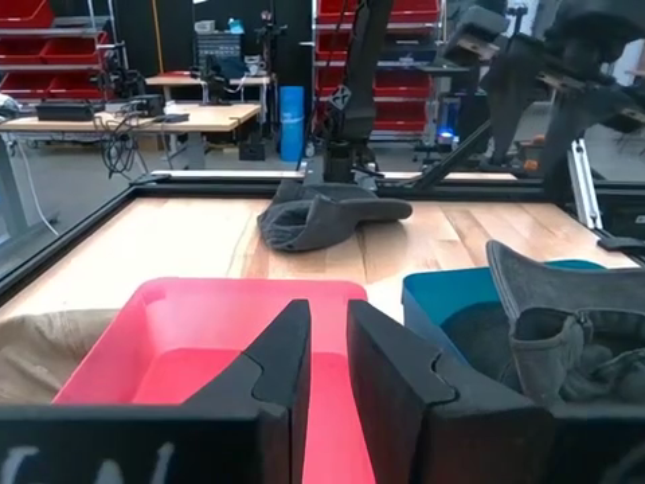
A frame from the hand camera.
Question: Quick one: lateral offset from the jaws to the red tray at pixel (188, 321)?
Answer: Maybe 9.8 centimetres left.

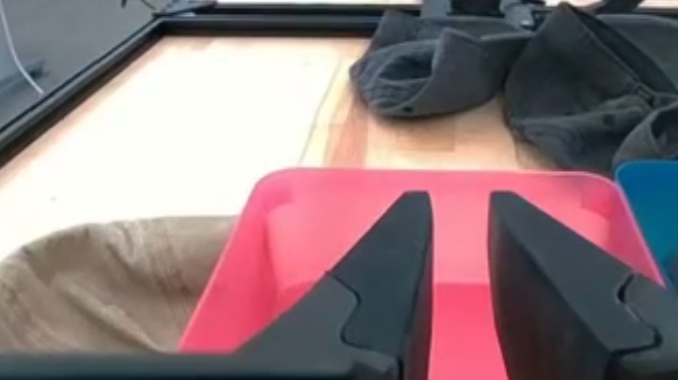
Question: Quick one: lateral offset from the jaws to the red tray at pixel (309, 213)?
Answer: Maybe 6.1 centimetres left.

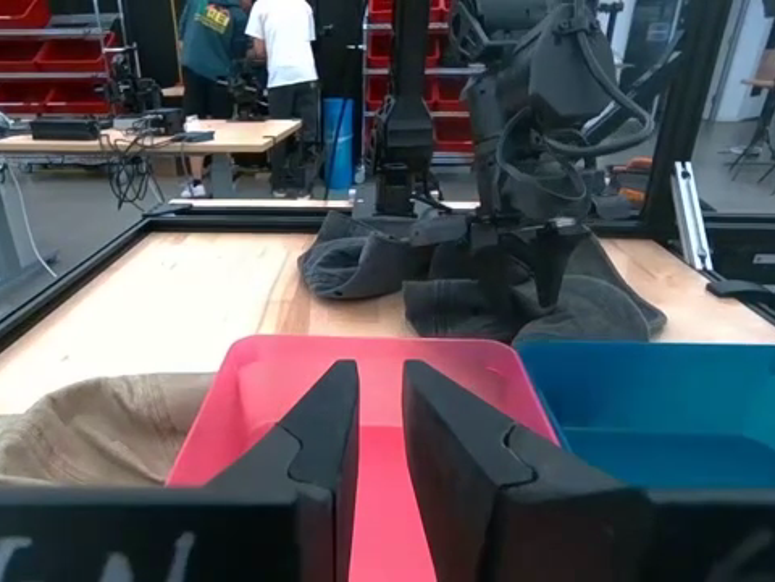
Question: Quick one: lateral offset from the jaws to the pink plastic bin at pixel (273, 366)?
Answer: Maybe 5.3 centimetres left.

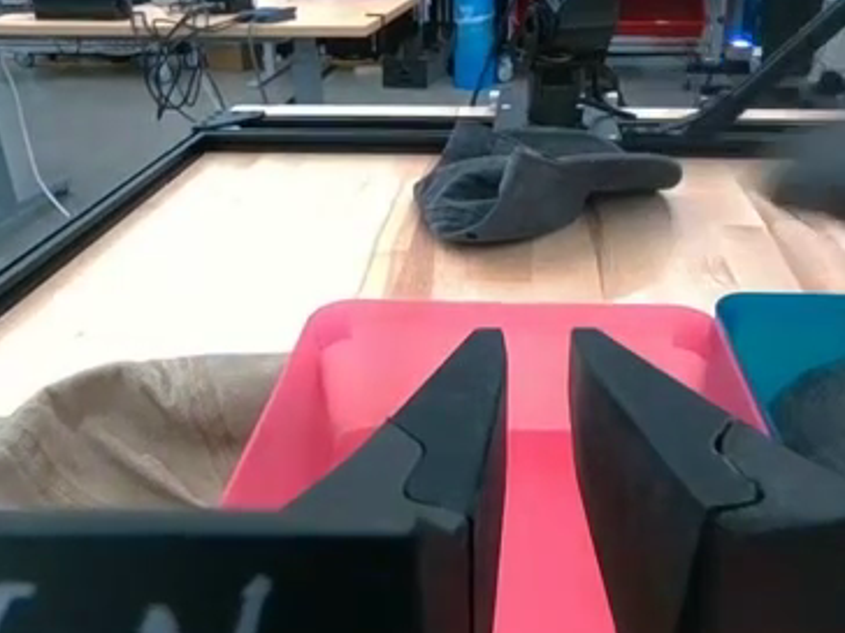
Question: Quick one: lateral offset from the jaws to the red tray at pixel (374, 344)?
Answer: Maybe 5.8 centimetres left.

